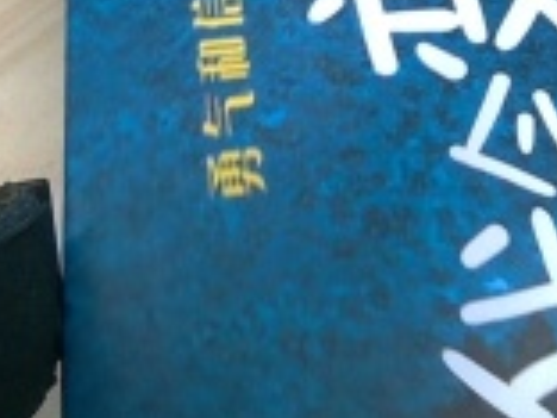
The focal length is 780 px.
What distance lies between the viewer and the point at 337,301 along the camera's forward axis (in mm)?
88

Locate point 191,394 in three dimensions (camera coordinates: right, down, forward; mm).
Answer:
(-9, 19, 84)

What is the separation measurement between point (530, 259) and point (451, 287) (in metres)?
0.010

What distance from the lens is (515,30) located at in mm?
105

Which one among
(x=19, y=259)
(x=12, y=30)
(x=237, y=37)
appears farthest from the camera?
(x=12, y=30)

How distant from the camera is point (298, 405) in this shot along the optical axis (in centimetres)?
8.3

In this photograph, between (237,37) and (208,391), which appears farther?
(237,37)

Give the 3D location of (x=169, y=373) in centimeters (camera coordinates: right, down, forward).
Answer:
(-1.1, 1.7, 8.5)

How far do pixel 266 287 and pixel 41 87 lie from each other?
0.306 feet

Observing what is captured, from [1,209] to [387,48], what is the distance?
0.173ft

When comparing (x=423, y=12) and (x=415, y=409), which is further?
(x=423, y=12)

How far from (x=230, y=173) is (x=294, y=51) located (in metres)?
0.020

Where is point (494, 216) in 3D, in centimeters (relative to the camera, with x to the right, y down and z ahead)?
(2.6, 0.1, 9.1)

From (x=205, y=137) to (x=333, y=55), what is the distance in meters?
0.021

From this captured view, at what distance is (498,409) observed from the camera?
81mm

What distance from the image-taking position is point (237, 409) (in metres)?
0.083

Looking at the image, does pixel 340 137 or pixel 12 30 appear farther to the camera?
pixel 12 30

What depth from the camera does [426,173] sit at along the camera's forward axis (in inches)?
3.72

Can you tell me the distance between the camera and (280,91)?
10.1 cm

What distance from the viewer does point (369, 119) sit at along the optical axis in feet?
0.323

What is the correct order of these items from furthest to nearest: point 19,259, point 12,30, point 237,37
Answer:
1. point 12,30
2. point 237,37
3. point 19,259

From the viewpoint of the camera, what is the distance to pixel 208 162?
97mm

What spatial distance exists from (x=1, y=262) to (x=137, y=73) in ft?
0.117
